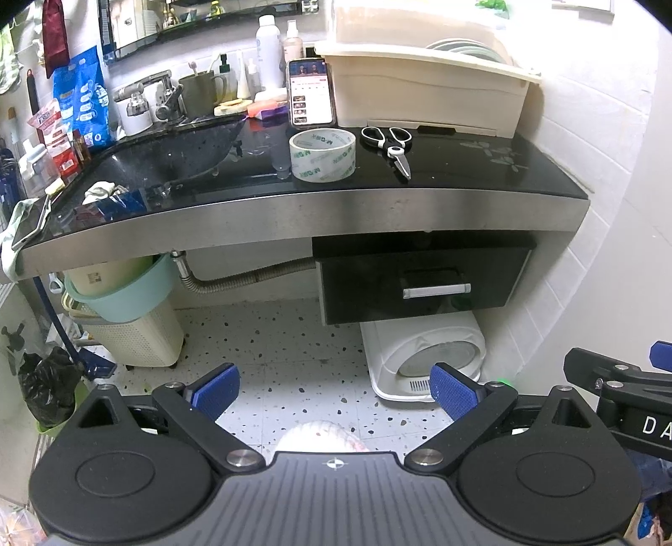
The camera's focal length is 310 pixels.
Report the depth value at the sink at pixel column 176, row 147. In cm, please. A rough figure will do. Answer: 62
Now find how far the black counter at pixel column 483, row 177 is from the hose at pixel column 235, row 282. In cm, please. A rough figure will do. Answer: 68
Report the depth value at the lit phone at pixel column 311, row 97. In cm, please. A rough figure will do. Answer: 49
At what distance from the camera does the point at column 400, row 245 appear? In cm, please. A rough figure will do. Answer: 56
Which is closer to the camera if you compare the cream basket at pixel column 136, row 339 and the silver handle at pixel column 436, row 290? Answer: silver handle
